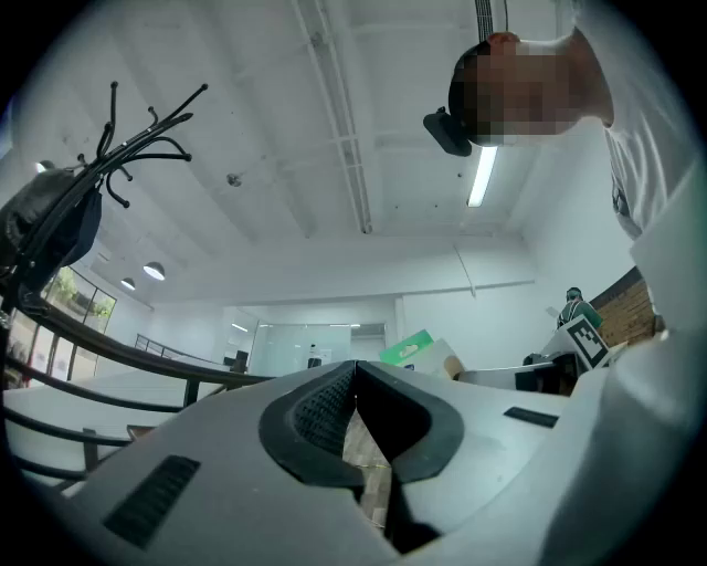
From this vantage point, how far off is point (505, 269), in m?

2.621m

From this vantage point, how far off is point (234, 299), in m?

3.441m

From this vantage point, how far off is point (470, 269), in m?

2.765m

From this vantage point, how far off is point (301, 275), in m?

3.345m

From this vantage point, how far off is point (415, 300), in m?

2.729m

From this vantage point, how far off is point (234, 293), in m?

3.516m

